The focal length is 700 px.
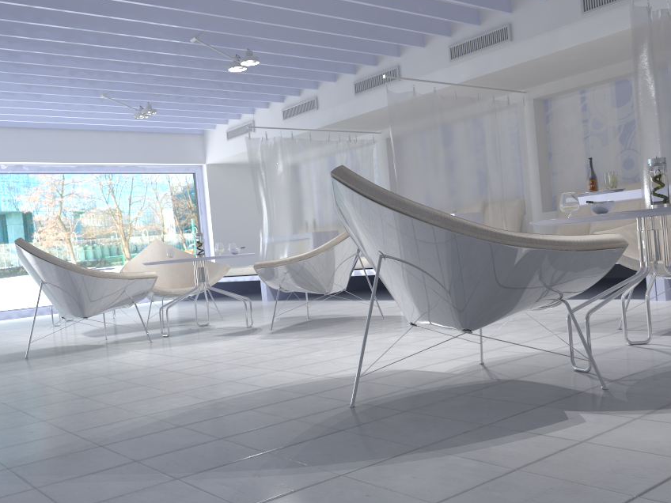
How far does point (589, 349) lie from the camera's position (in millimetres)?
2181

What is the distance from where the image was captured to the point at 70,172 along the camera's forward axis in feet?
31.1

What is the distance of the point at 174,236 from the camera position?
12207 millimetres

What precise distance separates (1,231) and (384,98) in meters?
6.33

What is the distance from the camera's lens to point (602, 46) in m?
6.00

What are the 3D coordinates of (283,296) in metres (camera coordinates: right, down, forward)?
(-0.59, 0.52, 7.96)

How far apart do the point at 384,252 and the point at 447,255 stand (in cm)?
26

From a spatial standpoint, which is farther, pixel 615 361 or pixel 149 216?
pixel 149 216

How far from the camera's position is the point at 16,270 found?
34.4ft

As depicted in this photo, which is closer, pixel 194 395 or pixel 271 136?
pixel 194 395

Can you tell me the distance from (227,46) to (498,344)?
435cm

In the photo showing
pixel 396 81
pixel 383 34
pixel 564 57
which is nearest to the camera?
pixel 564 57

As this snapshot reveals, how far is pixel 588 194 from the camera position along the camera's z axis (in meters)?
5.76

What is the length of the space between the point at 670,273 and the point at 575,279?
0.61 meters

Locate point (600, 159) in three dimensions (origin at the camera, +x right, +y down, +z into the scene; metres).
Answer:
(2.63, -0.91, 7.07)

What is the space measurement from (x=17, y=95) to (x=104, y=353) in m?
4.59

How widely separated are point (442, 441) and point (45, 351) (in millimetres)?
3639

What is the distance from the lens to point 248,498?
56.1 inches

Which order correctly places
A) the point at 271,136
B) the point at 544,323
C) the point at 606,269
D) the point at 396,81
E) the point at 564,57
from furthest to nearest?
the point at 271,136 > the point at 396,81 > the point at 564,57 > the point at 544,323 > the point at 606,269

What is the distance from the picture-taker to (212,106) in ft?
30.1

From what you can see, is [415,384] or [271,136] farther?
[271,136]

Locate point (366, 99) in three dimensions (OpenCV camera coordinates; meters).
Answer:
(0.34, -1.69, 7.85)

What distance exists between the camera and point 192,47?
6649mm
